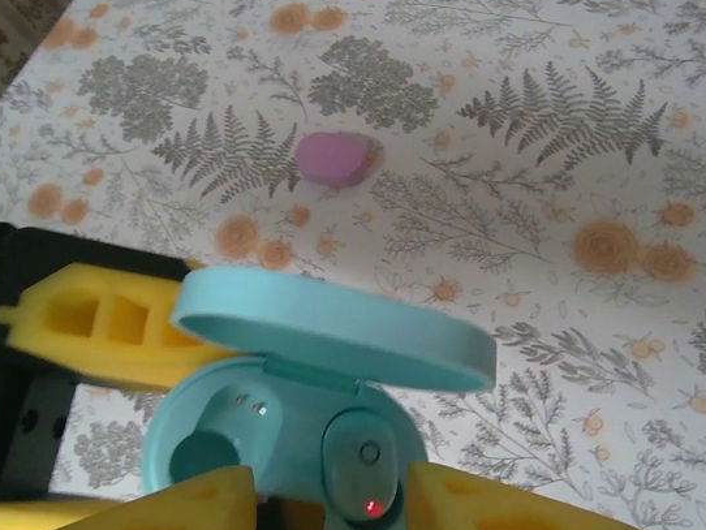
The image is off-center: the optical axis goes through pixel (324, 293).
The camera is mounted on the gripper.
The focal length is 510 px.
Give the cyan earbud's location relative to the fingertip point as (x, y, z) in mm; axes follow the camera with x right, y down, z forward.
Answer:
(7, -1, 8)
